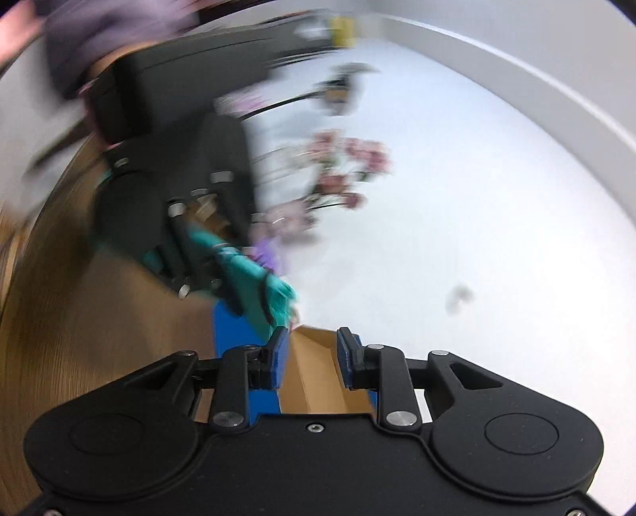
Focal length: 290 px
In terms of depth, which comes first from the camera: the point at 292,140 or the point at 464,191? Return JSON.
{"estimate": "point at 464,191"}
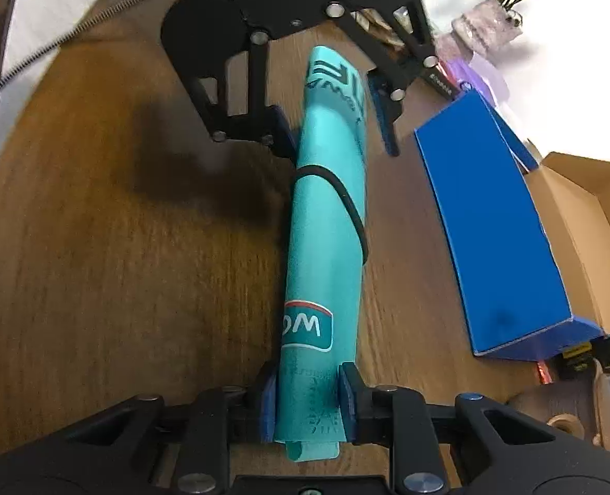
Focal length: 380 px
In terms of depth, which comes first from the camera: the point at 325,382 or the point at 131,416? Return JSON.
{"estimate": "point at 131,416"}
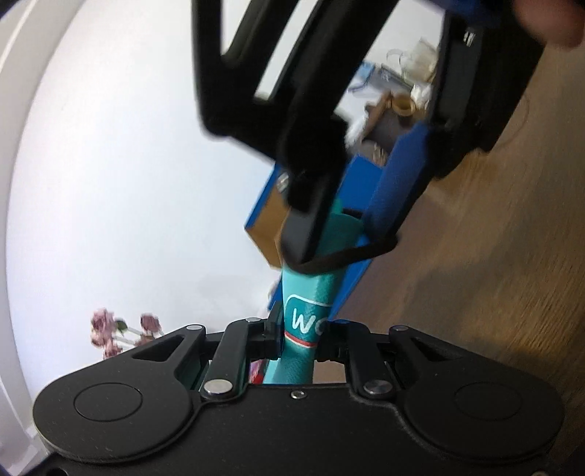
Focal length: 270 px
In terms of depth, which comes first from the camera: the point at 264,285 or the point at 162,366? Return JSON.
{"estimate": "point at 162,366"}
